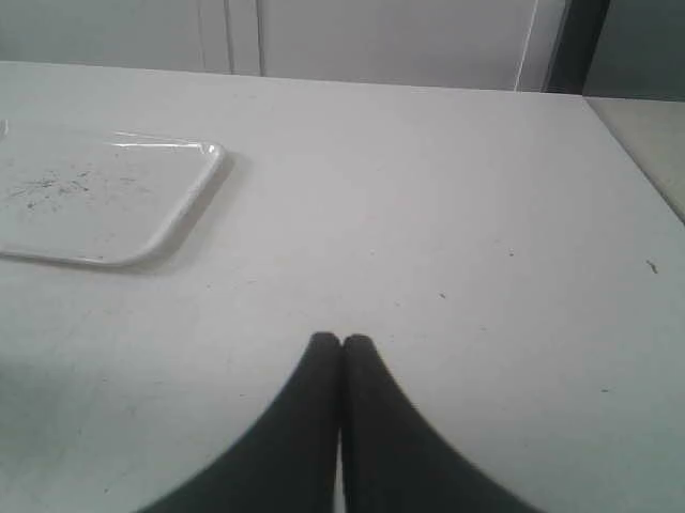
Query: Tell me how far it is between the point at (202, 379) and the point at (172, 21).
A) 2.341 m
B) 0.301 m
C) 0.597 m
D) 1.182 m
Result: C) 0.597 m
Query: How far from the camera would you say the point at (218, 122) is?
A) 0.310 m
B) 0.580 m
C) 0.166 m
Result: B) 0.580 m
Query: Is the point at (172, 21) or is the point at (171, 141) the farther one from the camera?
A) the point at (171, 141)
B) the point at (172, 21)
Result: B) the point at (172, 21)
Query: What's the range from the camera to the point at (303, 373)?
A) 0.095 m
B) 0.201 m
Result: A) 0.095 m
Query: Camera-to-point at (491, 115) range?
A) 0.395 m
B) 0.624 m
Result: B) 0.624 m
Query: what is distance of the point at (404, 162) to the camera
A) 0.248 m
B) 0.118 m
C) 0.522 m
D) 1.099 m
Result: C) 0.522 m
